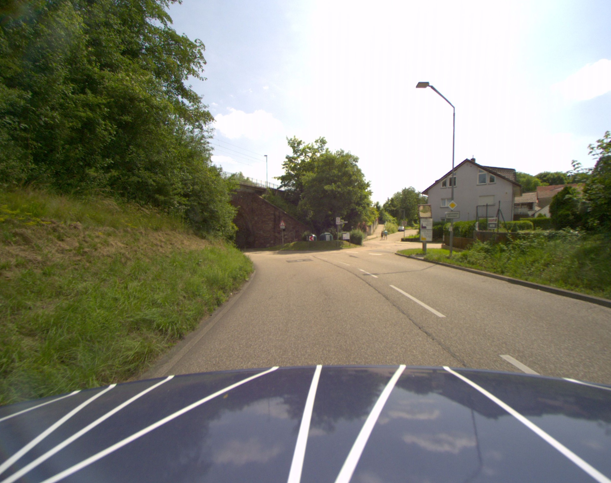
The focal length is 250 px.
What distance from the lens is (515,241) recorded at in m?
9.26

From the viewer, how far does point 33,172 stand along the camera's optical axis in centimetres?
548

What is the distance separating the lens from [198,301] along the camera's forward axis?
551 cm

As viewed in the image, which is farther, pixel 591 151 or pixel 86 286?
pixel 591 151

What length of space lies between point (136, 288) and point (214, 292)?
1.89m

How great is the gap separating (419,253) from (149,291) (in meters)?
15.1

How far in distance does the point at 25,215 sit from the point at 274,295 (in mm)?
5264

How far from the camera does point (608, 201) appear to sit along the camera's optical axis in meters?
6.84

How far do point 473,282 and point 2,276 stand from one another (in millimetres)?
10021

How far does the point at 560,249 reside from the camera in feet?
24.0

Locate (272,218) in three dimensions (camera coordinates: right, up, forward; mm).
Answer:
(-4748, 3361, 36696)

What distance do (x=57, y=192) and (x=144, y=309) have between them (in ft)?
13.5

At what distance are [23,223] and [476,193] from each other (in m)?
39.7

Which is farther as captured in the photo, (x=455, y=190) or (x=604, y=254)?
(x=455, y=190)

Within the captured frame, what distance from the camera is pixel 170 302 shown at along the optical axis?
4898 millimetres

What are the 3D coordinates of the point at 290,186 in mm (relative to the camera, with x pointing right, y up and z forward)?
(-2286, 8847, 39578)

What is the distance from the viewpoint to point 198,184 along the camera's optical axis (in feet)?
39.6

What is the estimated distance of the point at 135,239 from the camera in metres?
6.71

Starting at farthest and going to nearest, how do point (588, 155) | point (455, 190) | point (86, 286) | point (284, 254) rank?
point (455, 190), point (284, 254), point (588, 155), point (86, 286)

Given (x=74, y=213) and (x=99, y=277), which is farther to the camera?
(x=74, y=213)

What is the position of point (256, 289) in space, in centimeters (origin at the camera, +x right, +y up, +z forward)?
(-161, -162, 844)

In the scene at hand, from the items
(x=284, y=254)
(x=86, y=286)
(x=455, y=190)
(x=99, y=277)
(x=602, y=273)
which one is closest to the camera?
(x=86, y=286)

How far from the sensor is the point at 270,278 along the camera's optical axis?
35.6 feet
